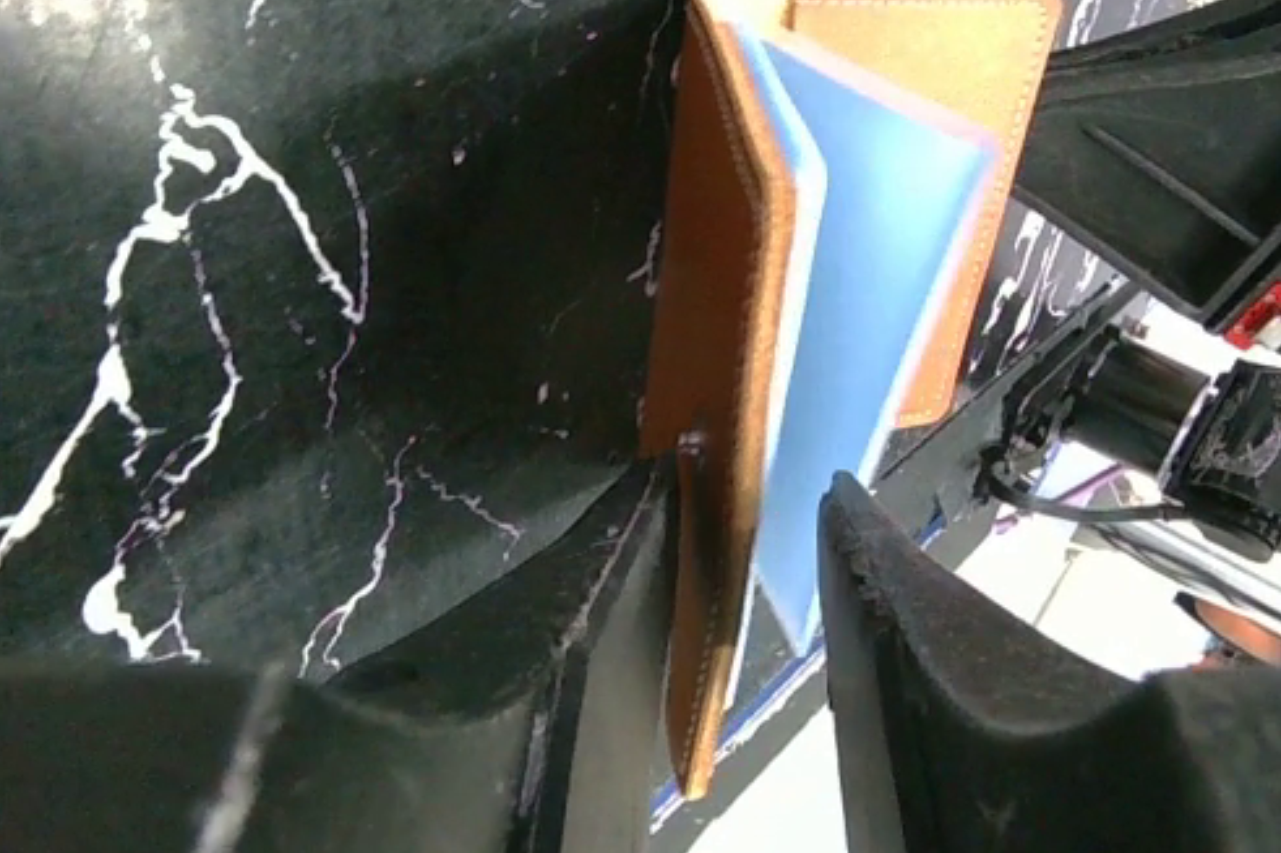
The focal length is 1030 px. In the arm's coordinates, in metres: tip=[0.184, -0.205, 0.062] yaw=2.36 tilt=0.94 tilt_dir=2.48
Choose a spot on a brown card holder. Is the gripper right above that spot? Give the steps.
Brown card holder: at (969, 45)
Where the gripper would land: (512, 344)
Offset right in the picture: about 0.086 m
Offset up in the picture: about 0.028 m
Picture right, in the arm's axes = (cos(yaw), sin(yaw)) = (cos(2.36), sin(2.36)) = (-0.710, 0.704)
Picture up, in the arm's axes = (-sin(yaw), cos(yaw)) = (-0.704, -0.710)
Move = offset right * picture right + offset up * picture up = 0.086 * (-0.710, 0.704) + 0.028 * (-0.704, -0.710) = (-0.081, 0.041) m
New position = tip + move = (0.184, -0.205) + (-0.081, 0.041) = (0.103, -0.164) m
Distance to move = sqrt((-0.081)^2 + 0.041^2) = 0.091 m
Lined up (within 0.02 m)? 0.091 >= 0.02, so no
